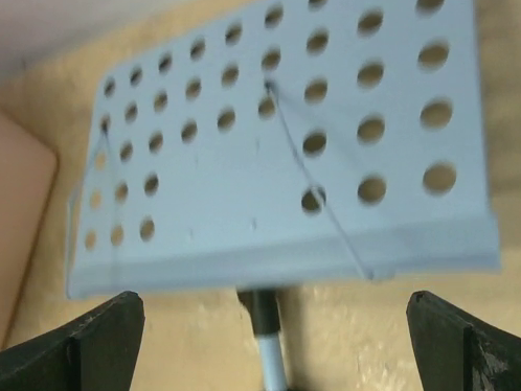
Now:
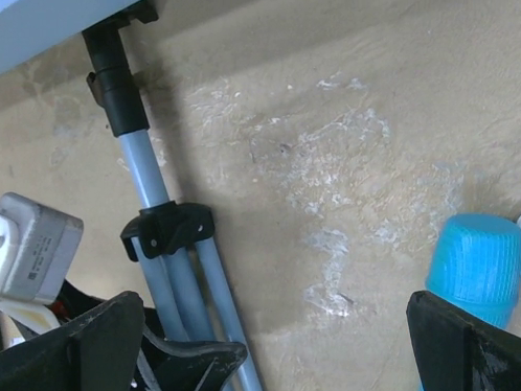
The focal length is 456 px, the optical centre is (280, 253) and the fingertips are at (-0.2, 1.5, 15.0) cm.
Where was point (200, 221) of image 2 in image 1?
out of view
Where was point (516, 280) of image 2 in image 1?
out of view
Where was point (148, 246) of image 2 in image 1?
out of view
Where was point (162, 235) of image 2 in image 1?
out of view
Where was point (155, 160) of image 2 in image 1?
[282, 359]
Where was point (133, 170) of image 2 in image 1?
[264, 363]
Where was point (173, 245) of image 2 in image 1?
out of view
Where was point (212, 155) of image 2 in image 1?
[326, 362]
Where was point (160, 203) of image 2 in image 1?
out of view
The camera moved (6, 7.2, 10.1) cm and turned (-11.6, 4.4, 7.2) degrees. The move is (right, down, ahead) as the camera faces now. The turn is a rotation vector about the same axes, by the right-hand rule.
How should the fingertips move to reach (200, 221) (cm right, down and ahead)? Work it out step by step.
In image 1: out of view, so can't triangulate
Depth ≈ 30.0 cm
Right of the camera = (x - centre x) × depth / focal length = (200 - 280) × 30.0 / 456 = -5.3 cm
Down from the camera = (y - centre y) × depth / focal length = (221 - 253) × 30.0 / 456 = -2.1 cm
Offset = (right, down, depth) - fingertips = (-5.3, -2.1, 30.0) - (-0.2, 1.5, 15.0) = (-5.1, -3.6, 15.0) cm
Is that point where the fingertips would close? no
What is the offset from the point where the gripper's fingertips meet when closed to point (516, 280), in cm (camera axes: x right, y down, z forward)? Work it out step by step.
In image 1: out of view, so can't triangulate
Depth ≈ 21.7 cm
Right of the camera = (x - centre x) × depth / focal length = (516 - 280) × 21.7 / 456 = 11.2 cm
Down from the camera = (y - centre y) × depth / focal length = (280 - 253) × 21.7 / 456 = 1.3 cm
Offset = (right, down, depth) - fingertips = (11.2, 1.3, 21.7) - (-0.2, 1.5, 15.0) = (11.4, -0.2, 6.7) cm
Is that point where the fingertips would close? no
